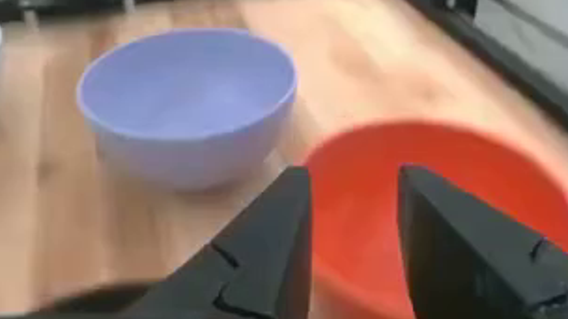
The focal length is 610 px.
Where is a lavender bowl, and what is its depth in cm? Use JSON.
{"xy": [187, 92], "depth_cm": 48.2}
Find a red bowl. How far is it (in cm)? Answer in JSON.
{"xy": [354, 163], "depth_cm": 36.7}
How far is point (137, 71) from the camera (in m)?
0.46
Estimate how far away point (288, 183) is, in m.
0.10
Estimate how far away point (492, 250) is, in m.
0.07
